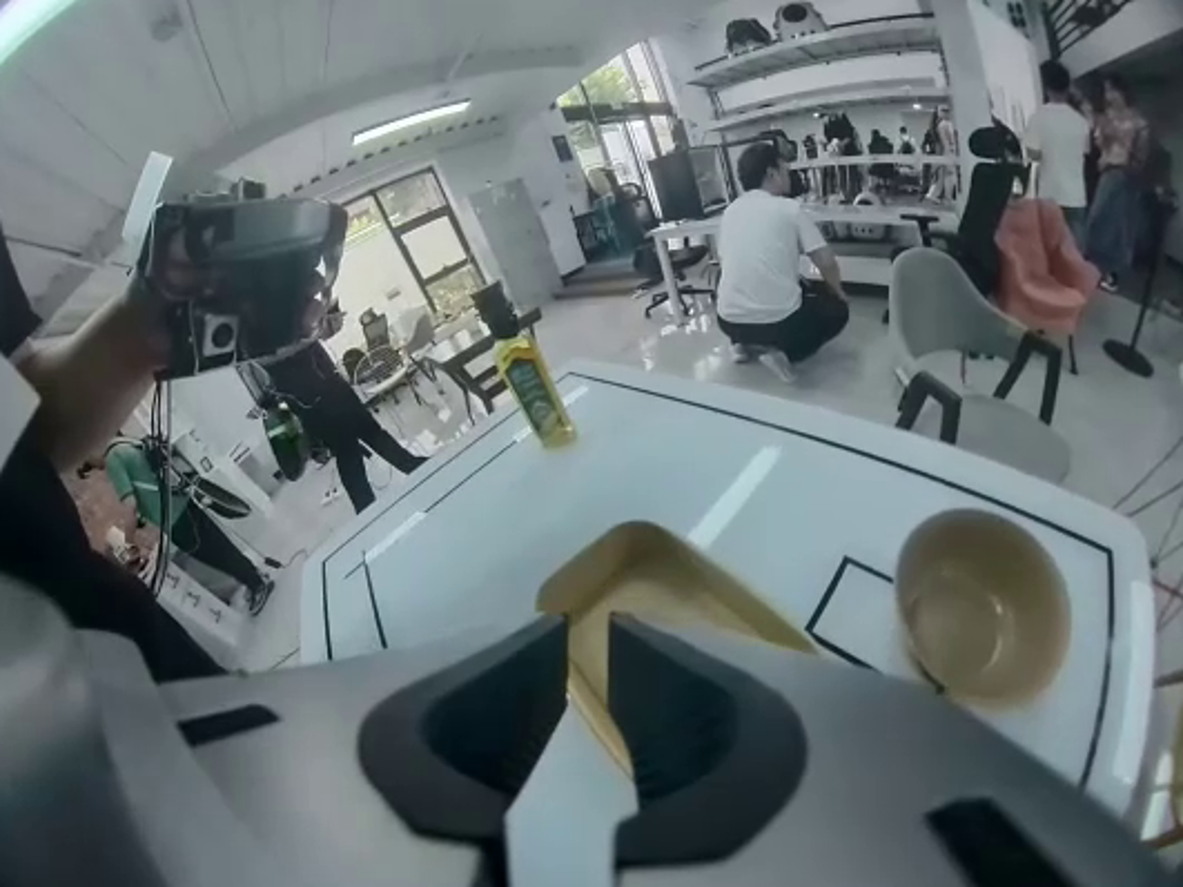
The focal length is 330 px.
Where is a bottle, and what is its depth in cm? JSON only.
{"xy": [522, 366], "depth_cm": 36.5}
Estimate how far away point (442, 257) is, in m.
4.369
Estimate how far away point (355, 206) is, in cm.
337.0
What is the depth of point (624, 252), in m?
4.878
